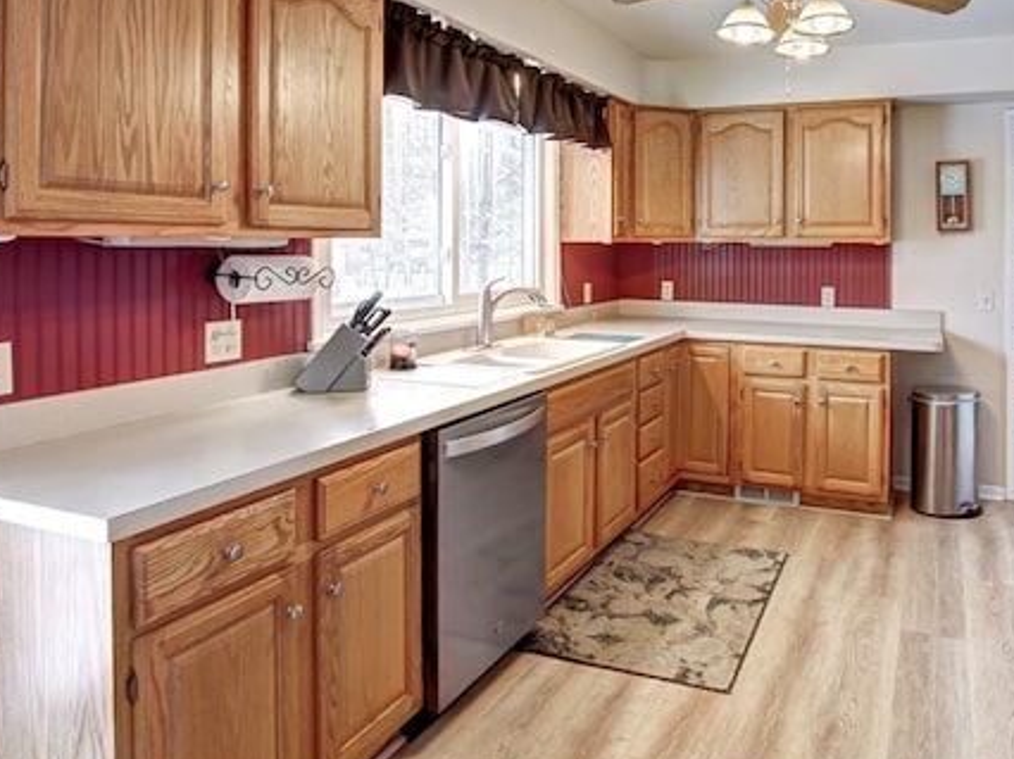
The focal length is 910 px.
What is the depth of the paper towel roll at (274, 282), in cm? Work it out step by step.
Edges: (213, 279), (333, 279)
Physical span ≈ 34.2 cm
Apparent span = 333 - 213 = 120 px
Distance = focal length × physical span / apparent span = 910 × 34.2 / 120 = 259.4 cm
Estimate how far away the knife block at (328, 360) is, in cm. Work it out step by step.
Edges: (294, 379), (368, 379)
Physical span ≈ 21.8 cm
Apparent span = 368 - 294 = 74 px
Distance = focal length × physical span / apparent span = 910 × 21.8 / 74 = 268.1 cm
